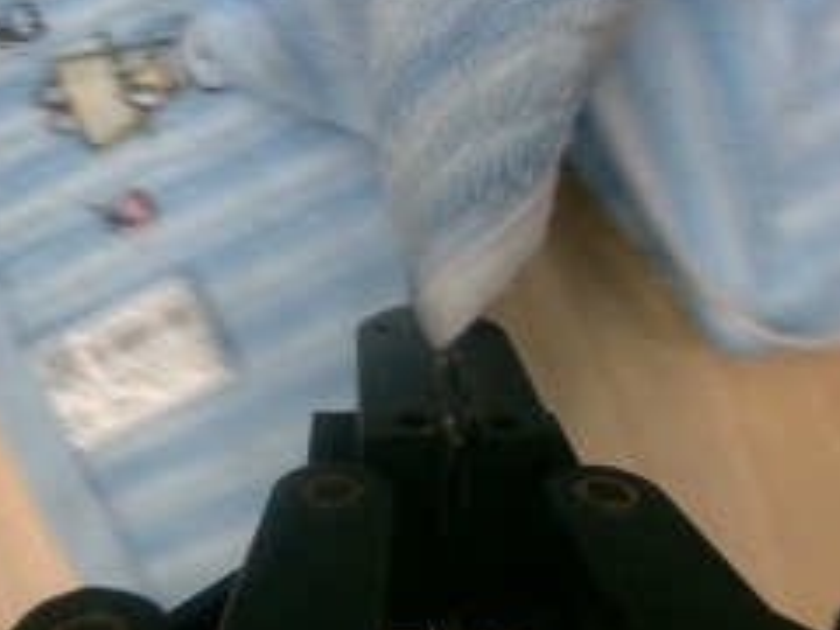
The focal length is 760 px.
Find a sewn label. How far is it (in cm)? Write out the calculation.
Position in the image: (134, 355)
Edge pixels: (53, 402), (213, 322)
Apparent span = sqrt((213 - 53)**2 + (402 - 322)**2) = 179 px
Actual span ~ 4.1 cm
Distance = focal length * actual span / apparent span = 760 * 4.1 / 179 = 17.4 cm
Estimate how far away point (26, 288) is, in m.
0.175
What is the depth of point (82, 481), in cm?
17.6
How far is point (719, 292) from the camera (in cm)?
18.9
